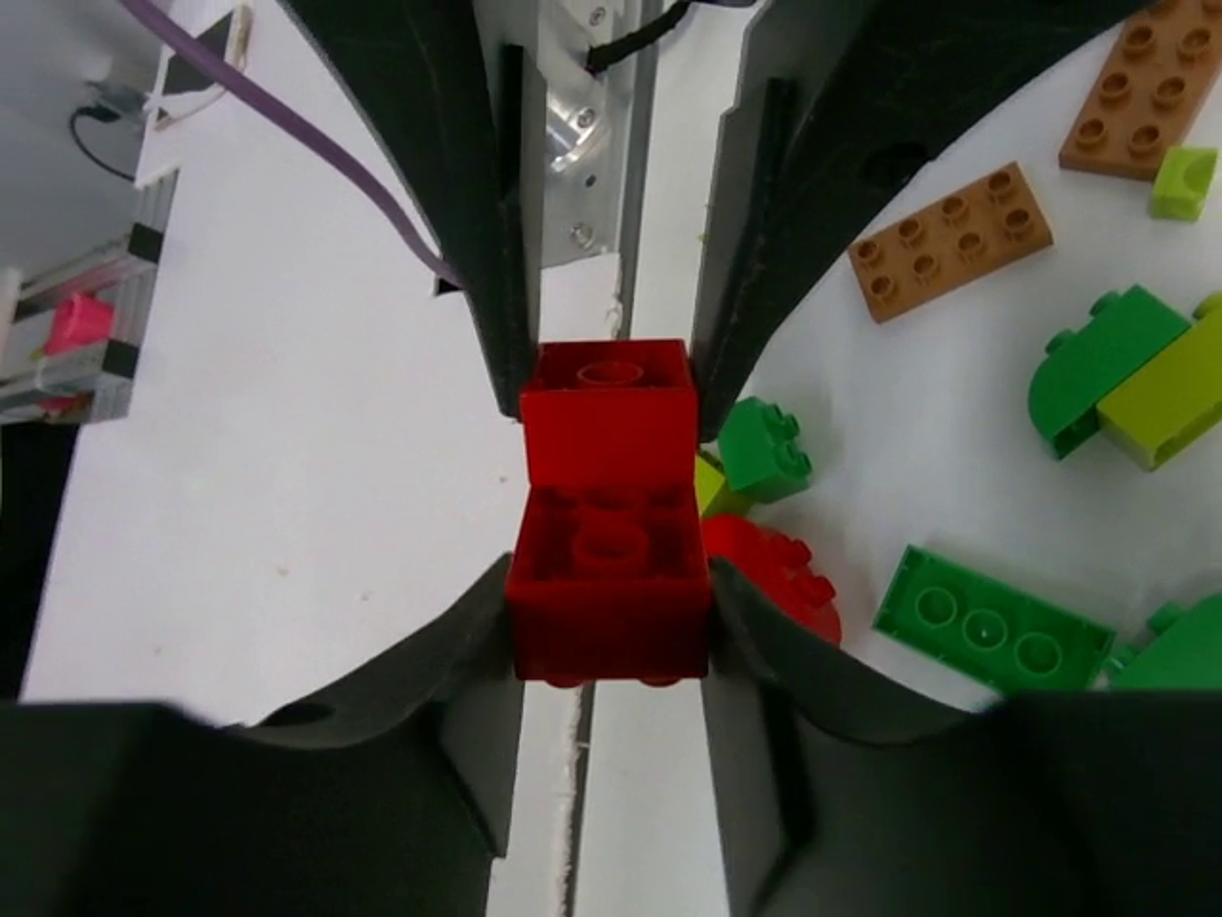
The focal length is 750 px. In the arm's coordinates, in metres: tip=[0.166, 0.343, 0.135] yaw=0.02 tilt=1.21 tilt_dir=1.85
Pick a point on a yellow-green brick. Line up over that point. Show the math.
Yellow-green brick: at (1169, 402)
Where the gripper would land: (610, 576)
Error right in the image ~ 0.102 m
Error up in the image ~ 0.052 m
Image right, in the arm's axes = (cos(yaw), sin(yaw)) = (cos(0.02), sin(0.02)) = (1.000, 0.020)
Image up, in the arm's axes = (-sin(yaw), cos(yaw)) = (-0.020, 1.000)
Move = error right * image right + error up * image up = 0.102 * (1.000, 0.020) + 0.052 * (-0.020, 1.000) = (0.101, 0.054) m
Target = tip + move = (0.166, 0.343) + (0.101, 0.054) = (0.267, 0.397) m
Length of the move = sqrt(0.101**2 + 0.054**2) = 0.115 m
Lined up to begin with (within 0.02 m)? 0.115 >= 0.02, so no
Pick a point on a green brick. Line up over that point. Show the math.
Green brick: at (1007, 639)
Where the gripper would land: (610, 576)
Error right in the image ~ 0.051 m
Error up in the image ~ -0.009 m
Image right, in the arm's axes = (cos(yaw), sin(yaw)) = (cos(0.02), sin(0.02)) = (1.000, 0.020)
Image up, in the arm's axes = (-sin(yaw), cos(yaw)) = (-0.020, 1.000)
Move = error right * image right + error up * image up = 0.051 * (1.000, 0.020) + (-0.009) * (-0.020, 1.000) = (0.051, -0.008) m
Target = tip + move = (0.166, 0.343) + (0.051, -0.008) = (0.217, 0.335) m
Length of the move = sqrt(0.051**2 + (-0.008)**2) = 0.052 m
Lined up to begin with (within 0.02 m)? 0.052 >= 0.02, so no
